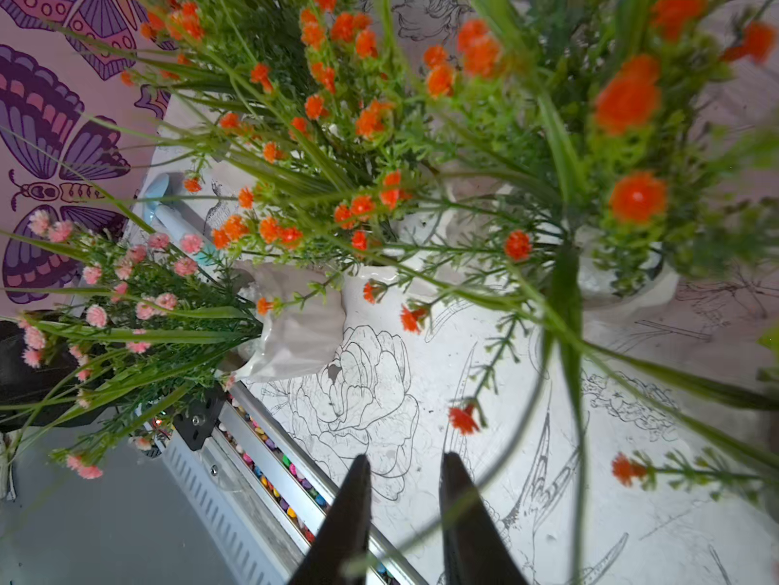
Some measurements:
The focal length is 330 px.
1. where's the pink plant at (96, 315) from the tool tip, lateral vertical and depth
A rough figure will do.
Left 15 centimetres / up 1 centimetre / forward 7 centimetres.
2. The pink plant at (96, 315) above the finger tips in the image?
Yes.
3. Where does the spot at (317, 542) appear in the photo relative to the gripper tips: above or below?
The spot at (317, 542) appears below the gripper tips in the photo.
